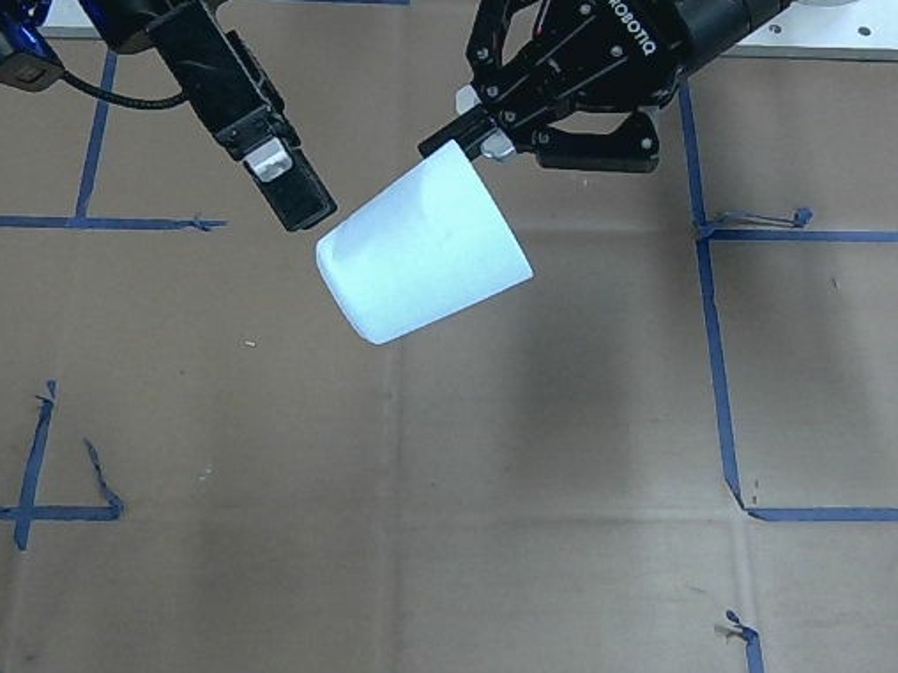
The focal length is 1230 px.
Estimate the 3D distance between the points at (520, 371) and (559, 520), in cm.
11.8
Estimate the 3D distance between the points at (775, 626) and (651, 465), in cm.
13.8
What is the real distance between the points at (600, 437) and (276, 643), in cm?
26.7
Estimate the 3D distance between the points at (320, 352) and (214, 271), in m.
0.111
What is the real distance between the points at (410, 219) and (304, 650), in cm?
36.3
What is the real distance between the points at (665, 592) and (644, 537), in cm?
4.0
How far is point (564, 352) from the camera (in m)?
0.922
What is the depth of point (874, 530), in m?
0.865
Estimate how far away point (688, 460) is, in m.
0.883
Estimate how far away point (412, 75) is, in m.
1.045
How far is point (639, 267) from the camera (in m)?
0.959
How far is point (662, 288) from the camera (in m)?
0.952
